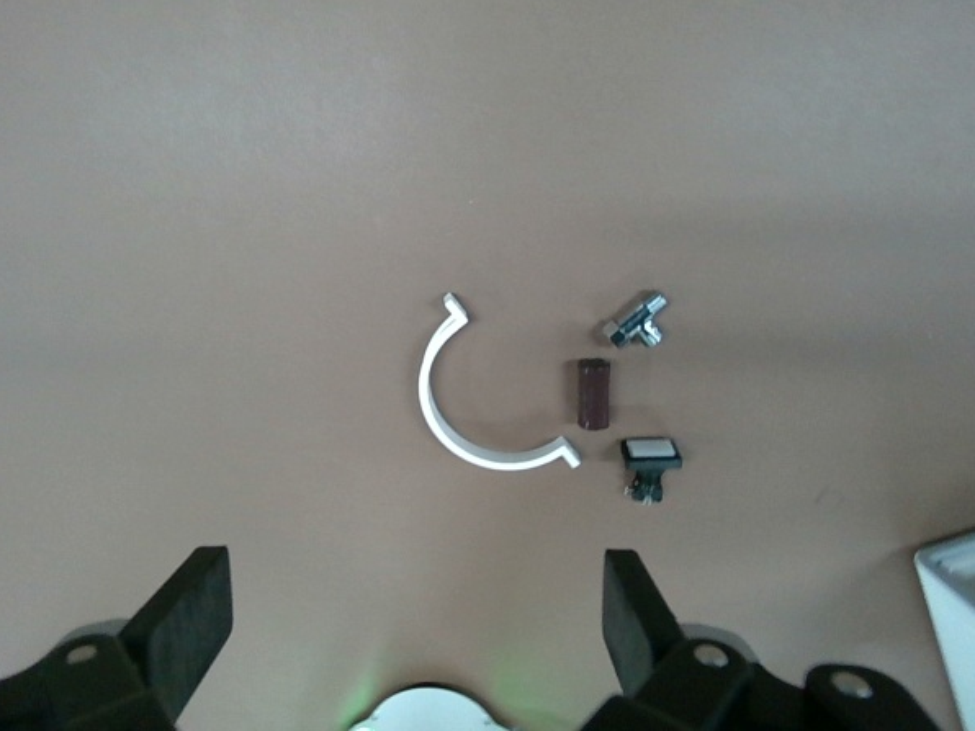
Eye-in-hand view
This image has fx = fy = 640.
the little metal fitting near (x=638, y=326) forward separation from the fingertips along the approach axis (m):
0.40
TCP to the white curved bracket near (x=493, y=460) along tool axis (m):
0.43
side offset from the fingertips to the white curved bracket near (x=493, y=460) (m; use signs: + is right):
+0.04
the little metal fitting near (x=638, y=326) alignment move from the gripper axis (m; use signs: + is right and up):
(+0.17, +0.04)
